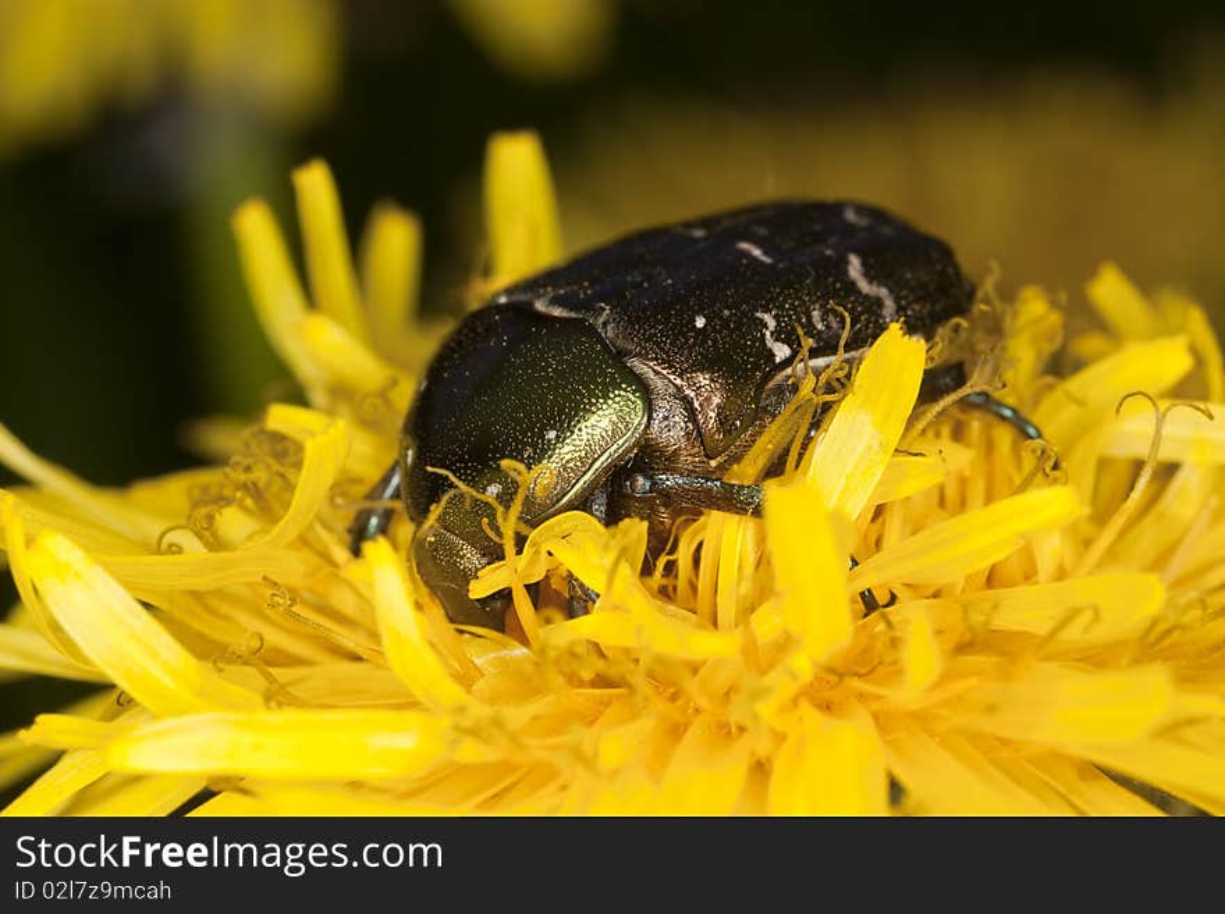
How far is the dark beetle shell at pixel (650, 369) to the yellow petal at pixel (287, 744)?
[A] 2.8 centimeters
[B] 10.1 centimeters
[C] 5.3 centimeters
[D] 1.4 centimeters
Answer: [D] 1.4 centimeters
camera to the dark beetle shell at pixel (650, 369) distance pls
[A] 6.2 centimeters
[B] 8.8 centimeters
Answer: [A] 6.2 centimeters
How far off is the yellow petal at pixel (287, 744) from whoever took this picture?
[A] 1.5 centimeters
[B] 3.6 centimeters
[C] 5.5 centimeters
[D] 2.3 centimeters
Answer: [C] 5.5 centimeters
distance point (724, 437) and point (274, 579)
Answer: 1.3 centimeters
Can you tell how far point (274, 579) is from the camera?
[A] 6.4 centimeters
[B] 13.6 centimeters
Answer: [A] 6.4 centimeters
